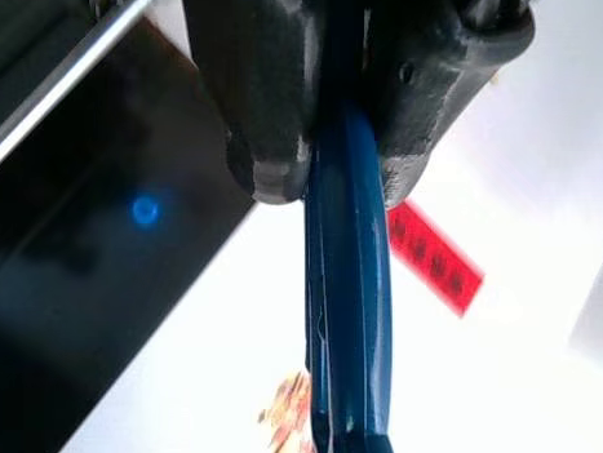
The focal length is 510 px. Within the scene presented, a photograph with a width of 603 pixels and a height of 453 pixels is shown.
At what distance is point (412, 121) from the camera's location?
0.221ft

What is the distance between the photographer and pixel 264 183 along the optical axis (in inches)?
3.01

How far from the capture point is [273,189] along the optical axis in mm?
77

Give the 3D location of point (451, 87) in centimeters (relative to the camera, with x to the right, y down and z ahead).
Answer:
(1.9, -1.7, 6.3)

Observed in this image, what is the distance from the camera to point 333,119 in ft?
0.233

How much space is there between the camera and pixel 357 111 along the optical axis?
0.235 feet

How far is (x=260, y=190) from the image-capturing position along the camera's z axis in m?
0.080

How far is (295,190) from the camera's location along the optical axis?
0.078 metres

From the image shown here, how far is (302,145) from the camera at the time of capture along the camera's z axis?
0.069 m

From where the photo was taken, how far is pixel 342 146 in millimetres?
69

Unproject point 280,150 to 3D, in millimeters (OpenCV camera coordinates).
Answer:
(-3, -10, 69)
